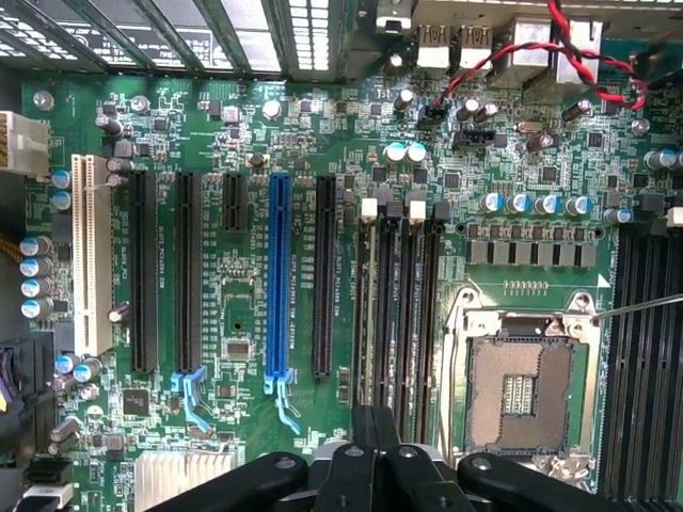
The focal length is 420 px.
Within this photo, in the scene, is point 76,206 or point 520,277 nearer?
point 76,206

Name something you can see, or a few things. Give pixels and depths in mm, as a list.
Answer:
- empty processor socket [521, 383]: 205 mm

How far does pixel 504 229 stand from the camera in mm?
200

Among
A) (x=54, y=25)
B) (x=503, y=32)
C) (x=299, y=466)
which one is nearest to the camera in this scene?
(x=299, y=466)

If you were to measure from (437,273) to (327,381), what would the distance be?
74 millimetres

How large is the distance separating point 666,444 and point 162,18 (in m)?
0.291

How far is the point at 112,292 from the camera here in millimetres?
194

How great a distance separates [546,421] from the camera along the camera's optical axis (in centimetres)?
20.6

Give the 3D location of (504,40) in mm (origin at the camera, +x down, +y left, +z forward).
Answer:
(-93, -69, 176)

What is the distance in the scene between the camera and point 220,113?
0.191 metres

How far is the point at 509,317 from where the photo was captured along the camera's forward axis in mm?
201

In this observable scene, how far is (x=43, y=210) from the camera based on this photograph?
19.1 centimetres

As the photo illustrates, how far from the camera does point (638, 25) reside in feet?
0.551

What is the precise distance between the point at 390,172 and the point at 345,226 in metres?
0.033

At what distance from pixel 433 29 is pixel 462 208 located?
3.08 inches

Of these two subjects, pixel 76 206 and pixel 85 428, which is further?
pixel 85 428

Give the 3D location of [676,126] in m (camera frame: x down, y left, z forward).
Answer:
(-0.064, -0.160, 0.199)

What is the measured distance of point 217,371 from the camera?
201 millimetres
